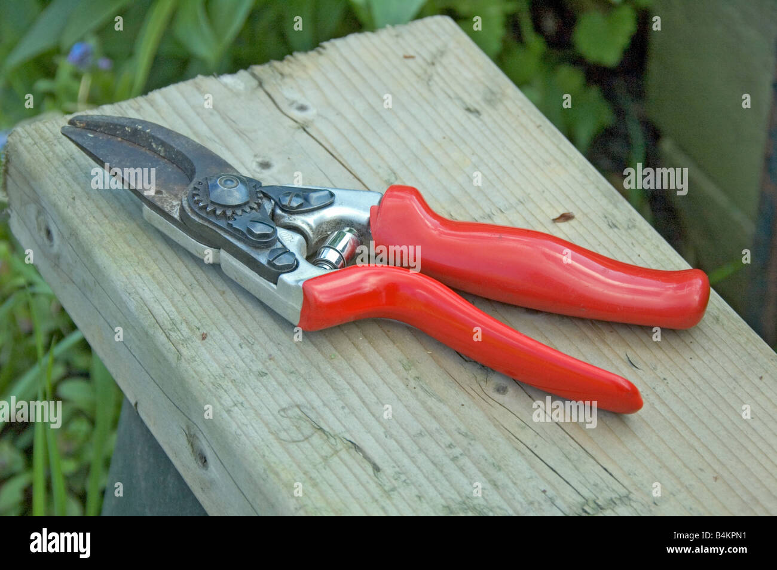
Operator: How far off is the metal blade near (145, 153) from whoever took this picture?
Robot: That's 432 millimeters.
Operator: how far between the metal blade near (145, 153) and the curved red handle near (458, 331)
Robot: Close to 122 millimeters.
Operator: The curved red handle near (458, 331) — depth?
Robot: Maybe 397 millimeters.
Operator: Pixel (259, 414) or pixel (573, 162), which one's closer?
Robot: Pixel (259, 414).
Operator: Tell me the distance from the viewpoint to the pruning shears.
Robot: That's 417 millimeters.
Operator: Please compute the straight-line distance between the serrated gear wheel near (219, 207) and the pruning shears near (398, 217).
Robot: 57 millimeters or so.
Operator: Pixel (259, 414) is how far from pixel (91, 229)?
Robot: I get 93 millimeters.
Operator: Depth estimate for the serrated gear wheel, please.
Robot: Maybe 411 millimeters.
